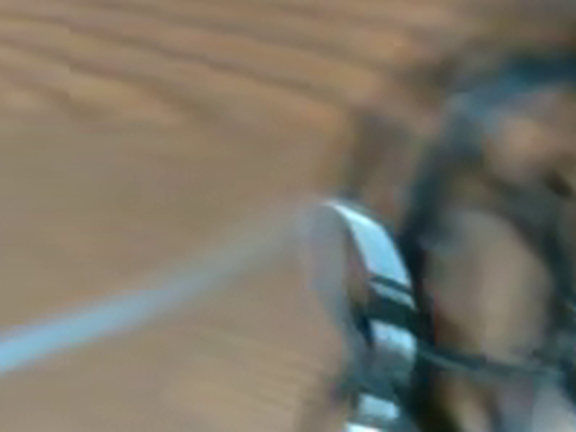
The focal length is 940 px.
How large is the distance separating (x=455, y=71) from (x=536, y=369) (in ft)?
0.319

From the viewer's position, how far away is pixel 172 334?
0.379 metres

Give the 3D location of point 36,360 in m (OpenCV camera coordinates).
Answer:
(-0.110, 0.065, 0.438)

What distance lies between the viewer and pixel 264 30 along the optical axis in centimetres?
35.7

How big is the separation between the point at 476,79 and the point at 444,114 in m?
0.015

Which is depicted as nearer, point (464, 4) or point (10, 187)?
point (464, 4)

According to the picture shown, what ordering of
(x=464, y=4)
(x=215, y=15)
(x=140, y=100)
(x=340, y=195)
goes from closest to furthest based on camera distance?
1. (x=464, y=4)
2. (x=340, y=195)
3. (x=215, y=15)
4. (x=140, y=100)

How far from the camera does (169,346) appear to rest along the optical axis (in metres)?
0.378

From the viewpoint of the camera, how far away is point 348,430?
1.031ft

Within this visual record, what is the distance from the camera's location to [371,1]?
1.058 feet

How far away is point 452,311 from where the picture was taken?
29.0 cm

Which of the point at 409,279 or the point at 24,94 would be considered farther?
the point at 24,94

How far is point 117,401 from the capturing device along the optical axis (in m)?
0.398

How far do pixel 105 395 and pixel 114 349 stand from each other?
0.066 ft

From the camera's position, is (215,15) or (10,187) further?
(10,187)

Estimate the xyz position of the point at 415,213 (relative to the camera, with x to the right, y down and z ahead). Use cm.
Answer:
(4.2, -0.1, 30.3)

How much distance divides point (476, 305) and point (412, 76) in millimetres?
79

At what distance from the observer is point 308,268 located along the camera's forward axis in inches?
13.09

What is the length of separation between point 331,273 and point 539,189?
84 millimetres

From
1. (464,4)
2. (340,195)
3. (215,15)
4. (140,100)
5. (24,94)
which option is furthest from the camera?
(24,94)

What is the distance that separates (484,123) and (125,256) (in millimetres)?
176

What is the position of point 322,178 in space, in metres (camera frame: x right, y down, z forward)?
(0.013, -0.013, 0.331)

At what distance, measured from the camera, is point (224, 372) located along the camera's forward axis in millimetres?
357
